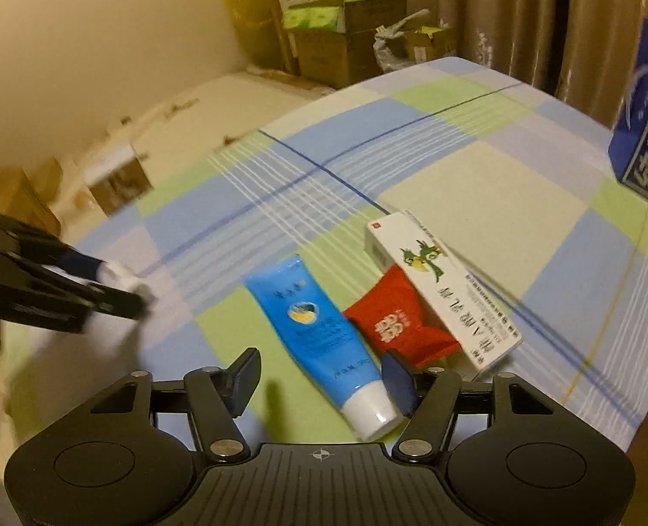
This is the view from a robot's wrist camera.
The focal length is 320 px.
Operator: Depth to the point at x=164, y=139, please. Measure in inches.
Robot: 40.5 inches
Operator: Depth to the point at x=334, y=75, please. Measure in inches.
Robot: 40.8 inches
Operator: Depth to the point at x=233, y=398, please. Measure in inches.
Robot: 3.7 inches
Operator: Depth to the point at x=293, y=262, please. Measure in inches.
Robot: 9.0 inches
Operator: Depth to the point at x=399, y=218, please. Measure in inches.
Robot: 8.6 inches
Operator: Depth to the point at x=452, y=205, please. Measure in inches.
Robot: 10.0 inches
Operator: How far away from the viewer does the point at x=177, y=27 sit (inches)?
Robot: 43.3 inches
